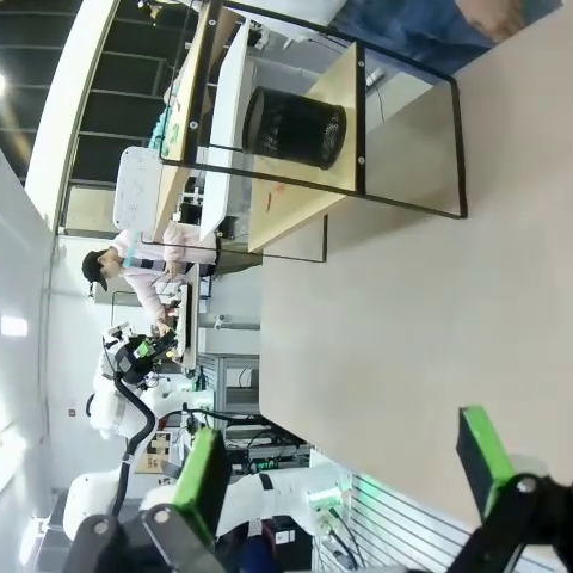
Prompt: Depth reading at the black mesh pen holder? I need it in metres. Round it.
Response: 0.46

